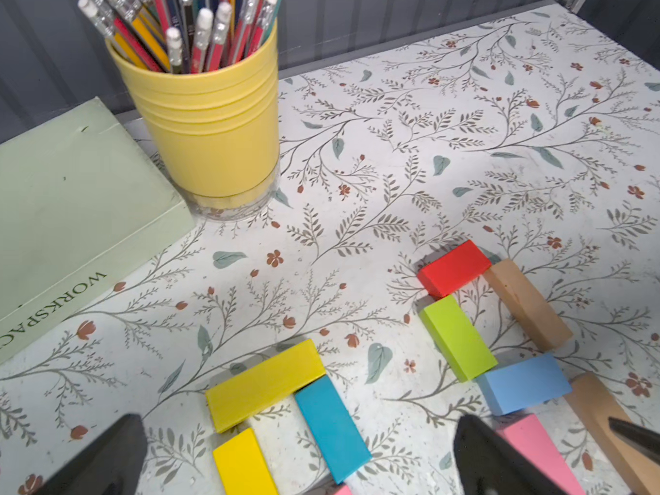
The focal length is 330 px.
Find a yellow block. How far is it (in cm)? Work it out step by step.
Position in the image: (263, 382)
Opposite edges: (210, 413), (320, 357)
Size in the image = √((320 − 210)² + (413 − 357)²) = 123 px
Actual size ≈ 8.9 cm
Depth = focal length × actual size ÷ size in the image = 330 × 8.9 ÷ 123 = 23.9 cm
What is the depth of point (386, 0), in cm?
47.3
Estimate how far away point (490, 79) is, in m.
0.45
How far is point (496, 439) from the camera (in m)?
0.08
